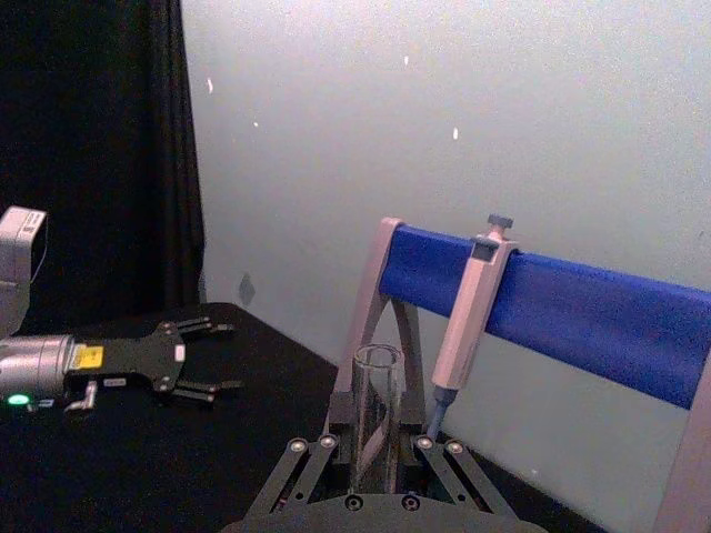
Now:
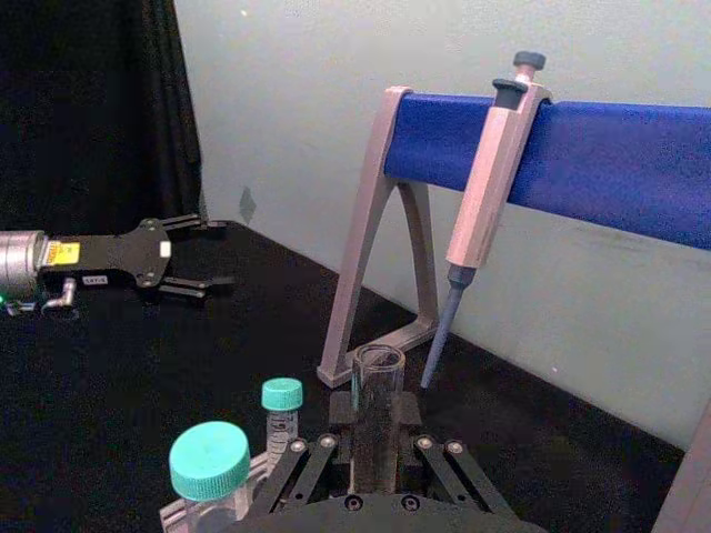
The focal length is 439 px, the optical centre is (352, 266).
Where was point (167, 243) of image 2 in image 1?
[181, 347]
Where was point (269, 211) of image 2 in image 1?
[267, 298]
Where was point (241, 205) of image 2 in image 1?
[241, 290]
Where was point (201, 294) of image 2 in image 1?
[211, 398]
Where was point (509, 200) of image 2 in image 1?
[486, 330]
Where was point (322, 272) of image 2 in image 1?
[316, 362]
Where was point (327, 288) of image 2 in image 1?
[321, 378]
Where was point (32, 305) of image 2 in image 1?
[51, 402]
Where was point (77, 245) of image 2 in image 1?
[100, 350]
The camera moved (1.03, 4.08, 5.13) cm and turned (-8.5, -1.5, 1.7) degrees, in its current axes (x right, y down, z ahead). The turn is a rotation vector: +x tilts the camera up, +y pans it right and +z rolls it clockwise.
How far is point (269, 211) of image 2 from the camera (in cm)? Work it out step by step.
Same point in image 1: (267, 298)
Lens distortion: small
With the camera's turn undone = (267, 298) rotated by (8.5, 1.5, -1.7) degrees = (279, 235)
Disparity in y = 235 - 211 = 24 px
Pixels from centre = 235 - 266 = -31 px
Depth = (focal length * move down - pixels from centre * move ahead) / disparity = (439 * 4.08 - (-31) * 5.13) / 24 = (1791.12 - (-159.03)) / 24 = 1950.15 / 24 = 81.3 cm
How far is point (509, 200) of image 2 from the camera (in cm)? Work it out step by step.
Same point in image 1: (486, 330)
Lens distortion: small
With the camera's turn undone = (486, 330) rotated by (8.5, 1.5, -1.7) degrees = (498, 261)
Disparity in y = 261 - 200 = 61 px
Pixels from centre = 261 - 266 = -5 px
Depth = (focal length * move down - pixels from centre * move ahead) / disparity = (439 * 4.08 - (-5) * 5.13) / 61 = (1791.12 - (-25.65)) / 61 = 1816.77 / 61 = 29.8 cm
